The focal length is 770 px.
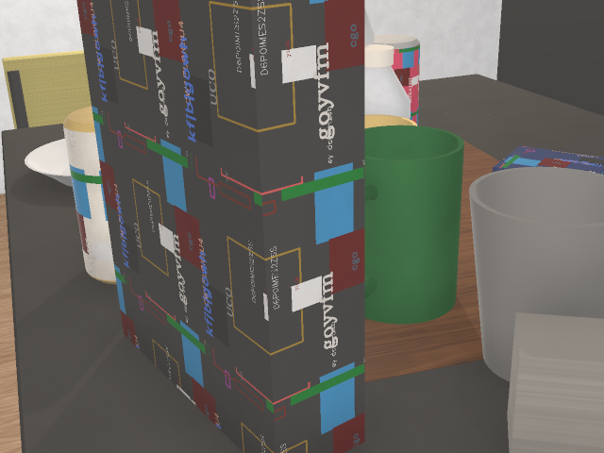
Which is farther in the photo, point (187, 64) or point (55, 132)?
point (55, 132)

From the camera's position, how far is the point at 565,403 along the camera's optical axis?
357 millimetres

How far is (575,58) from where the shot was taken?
1.046 m

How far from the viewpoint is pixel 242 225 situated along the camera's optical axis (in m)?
0.328

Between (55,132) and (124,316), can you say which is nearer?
(124,316)

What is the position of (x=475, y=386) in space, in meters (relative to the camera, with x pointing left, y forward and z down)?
(-0.098, 0.437, 0.091)

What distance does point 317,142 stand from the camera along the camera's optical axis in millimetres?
317

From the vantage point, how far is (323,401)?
36.6cm

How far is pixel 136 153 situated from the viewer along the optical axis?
1.328 ft

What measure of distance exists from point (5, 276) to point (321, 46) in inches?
102.98

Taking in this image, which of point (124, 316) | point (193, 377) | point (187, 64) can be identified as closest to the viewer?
point (187, 64)

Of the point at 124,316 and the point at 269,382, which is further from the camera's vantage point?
the point at 124,316

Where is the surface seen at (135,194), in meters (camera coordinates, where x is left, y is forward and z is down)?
(0.091, 0.421, -0.017)

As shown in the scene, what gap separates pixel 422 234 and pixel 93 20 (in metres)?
0.228

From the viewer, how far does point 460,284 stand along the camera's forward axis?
550 mm

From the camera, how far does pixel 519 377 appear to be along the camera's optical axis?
0.357 metres

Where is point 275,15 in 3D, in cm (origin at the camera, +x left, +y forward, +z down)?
(1.0, 28.7, -7.8)

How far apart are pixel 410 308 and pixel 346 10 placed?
9.54 inches

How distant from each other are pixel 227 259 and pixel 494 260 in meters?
0.150

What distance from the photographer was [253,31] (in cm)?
28.3

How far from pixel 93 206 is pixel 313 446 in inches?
10.17

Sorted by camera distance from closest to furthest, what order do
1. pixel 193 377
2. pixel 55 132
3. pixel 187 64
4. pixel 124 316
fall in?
pixel 187 64, pixel 193 377, pixel 124 316, pixel 55 132

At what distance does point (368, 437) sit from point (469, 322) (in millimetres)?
135
